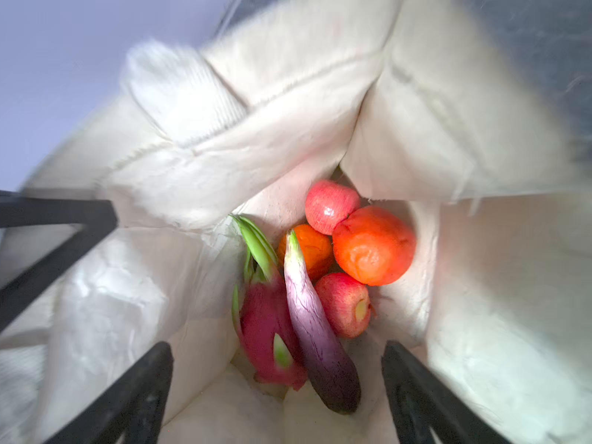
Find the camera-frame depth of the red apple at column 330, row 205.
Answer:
10.4 inches
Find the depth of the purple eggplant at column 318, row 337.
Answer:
9.4 inches
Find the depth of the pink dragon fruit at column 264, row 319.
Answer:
10.1 inches
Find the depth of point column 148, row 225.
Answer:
7.0 inches
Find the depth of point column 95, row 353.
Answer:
5.6 inches
